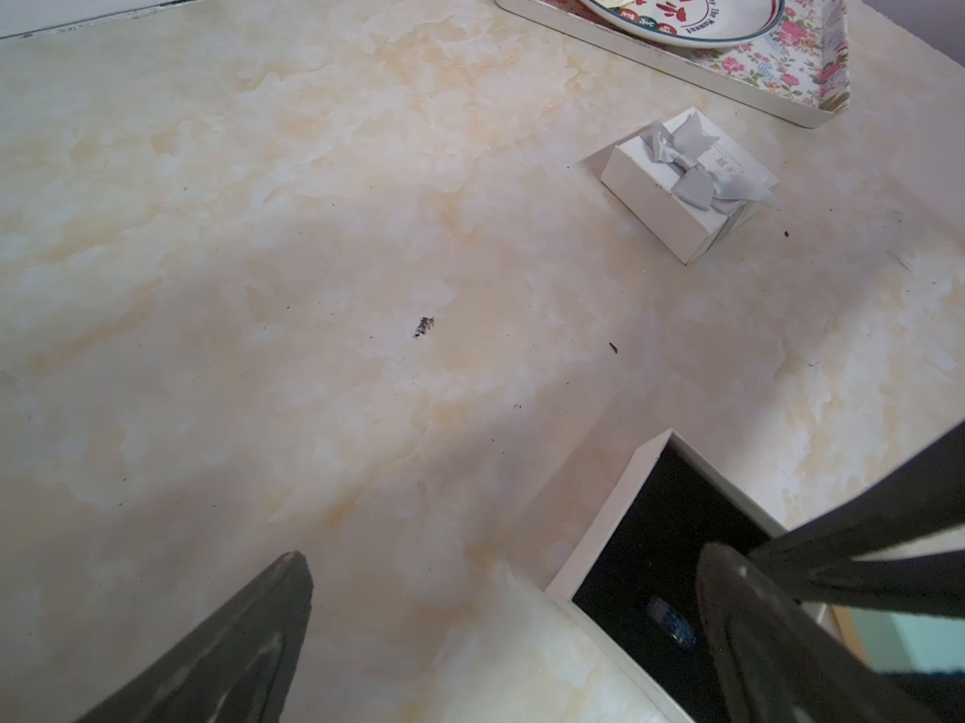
**Question:** Were the grey satin bow located at x=707, y=189 dragged directly away from the gripper, would it drift right or left in this view?
**Answer:** right

**Question:** Which way should I slide the crop box to centre the floral tray located at x=783, y=73, right or left?
**Answer:** right

**Question:** Of the two upright gridlines in a rule-of-thirds overlay, which one, right or left, is closer to the grey satin bow located at x=707, y=189?
**Answer:** right

